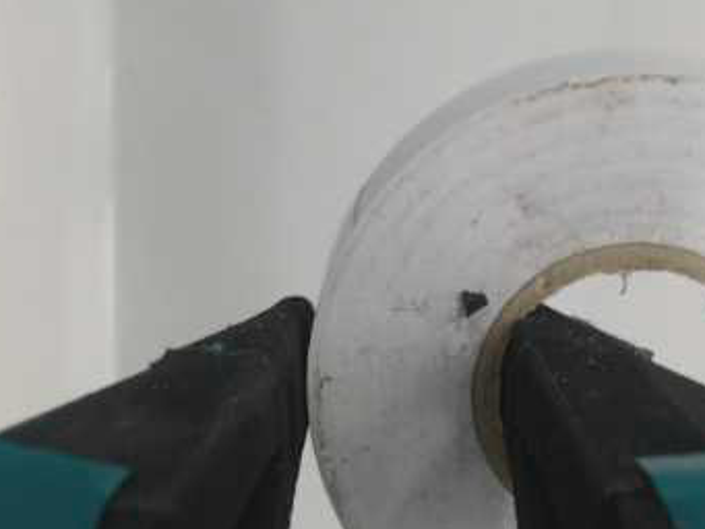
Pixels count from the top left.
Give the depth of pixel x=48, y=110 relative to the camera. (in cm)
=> about 30.0 cm
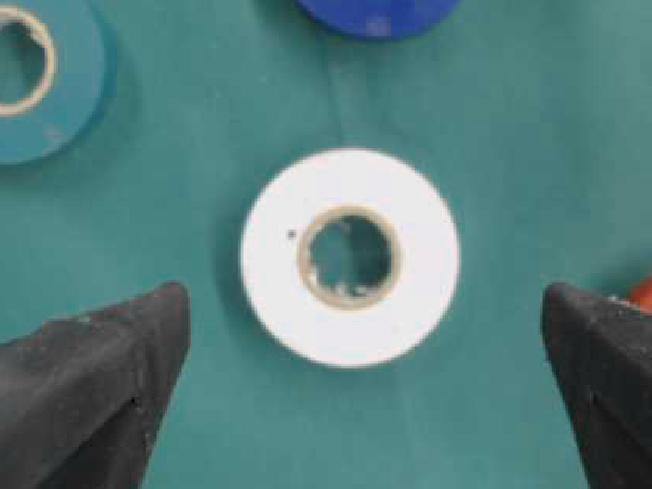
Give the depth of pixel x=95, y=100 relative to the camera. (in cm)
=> about 35.4 cm
